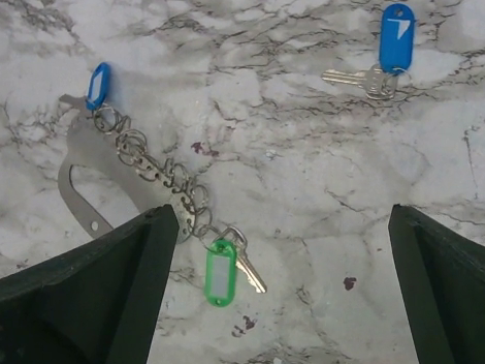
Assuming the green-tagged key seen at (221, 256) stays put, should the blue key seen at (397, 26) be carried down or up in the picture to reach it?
down

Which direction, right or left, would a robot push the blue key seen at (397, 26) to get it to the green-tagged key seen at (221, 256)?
left

